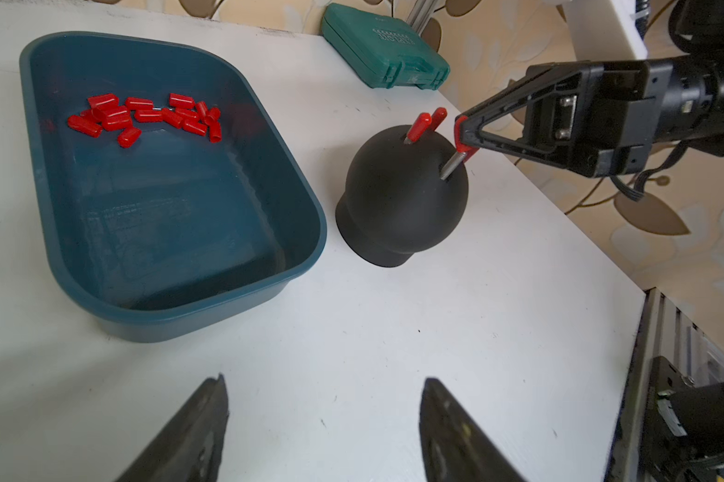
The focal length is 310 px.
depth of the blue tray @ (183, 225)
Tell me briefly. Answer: It's about 26.0cm away.
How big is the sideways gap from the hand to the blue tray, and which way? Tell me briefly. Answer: Best guess: 11.7cm to the left.
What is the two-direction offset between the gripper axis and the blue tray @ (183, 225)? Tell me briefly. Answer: The gripper should go 11.7cm to the left and 3.5cm down.
